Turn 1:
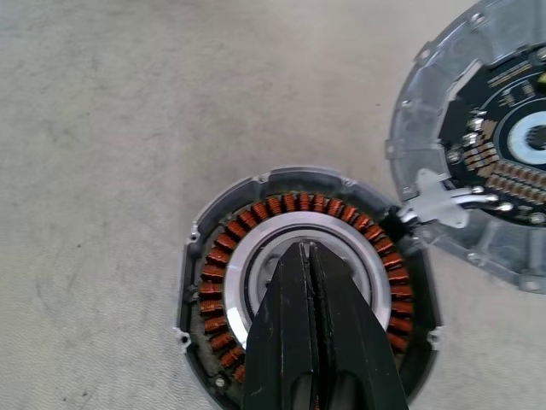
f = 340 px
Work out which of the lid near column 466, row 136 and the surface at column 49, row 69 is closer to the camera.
lid near column 466, row 136
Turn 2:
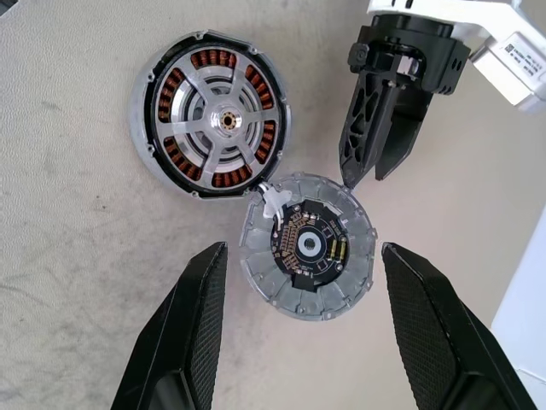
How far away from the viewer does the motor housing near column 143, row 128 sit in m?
0.174
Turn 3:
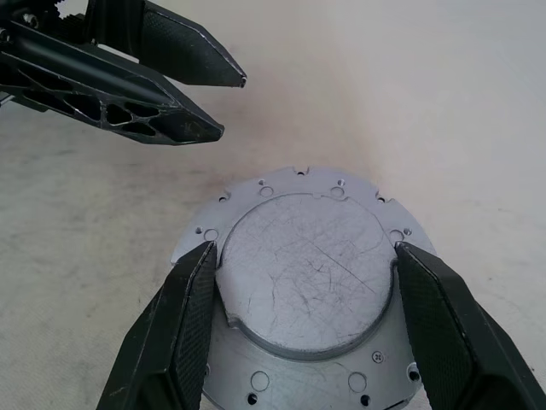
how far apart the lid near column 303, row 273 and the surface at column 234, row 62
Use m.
0.101
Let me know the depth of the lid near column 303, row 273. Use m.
0.099
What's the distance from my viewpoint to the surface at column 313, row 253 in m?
0.103
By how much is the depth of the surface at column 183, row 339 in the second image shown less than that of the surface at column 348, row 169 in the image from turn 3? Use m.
0.107
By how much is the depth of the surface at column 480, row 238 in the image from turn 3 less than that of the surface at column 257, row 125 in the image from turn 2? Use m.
0.056
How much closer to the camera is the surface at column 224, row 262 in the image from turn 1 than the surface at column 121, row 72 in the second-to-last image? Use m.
0.072
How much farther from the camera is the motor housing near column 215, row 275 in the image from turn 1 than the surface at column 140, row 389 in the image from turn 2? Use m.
0.058
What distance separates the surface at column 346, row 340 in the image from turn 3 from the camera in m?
0.086
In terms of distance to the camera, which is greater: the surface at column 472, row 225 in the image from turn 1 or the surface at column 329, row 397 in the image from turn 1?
surface at column 472, row 225 in the image from turn 1
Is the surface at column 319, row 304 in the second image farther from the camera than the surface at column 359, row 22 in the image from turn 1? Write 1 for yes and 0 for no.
0
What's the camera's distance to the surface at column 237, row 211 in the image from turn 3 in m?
0.114
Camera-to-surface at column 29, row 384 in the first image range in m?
0.114
